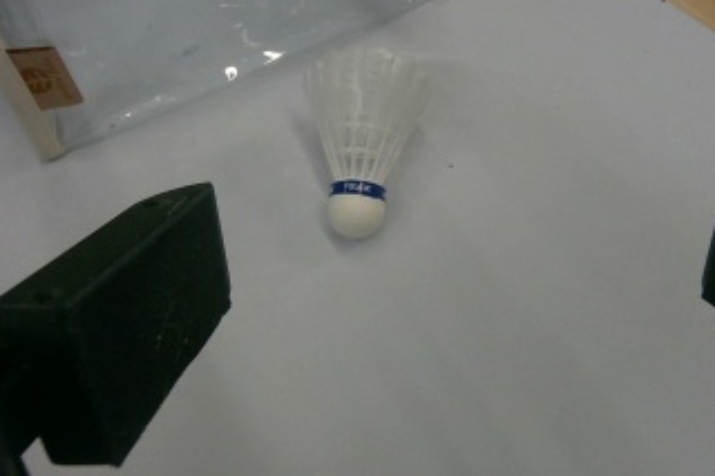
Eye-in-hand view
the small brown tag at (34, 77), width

1.9 centimeters.

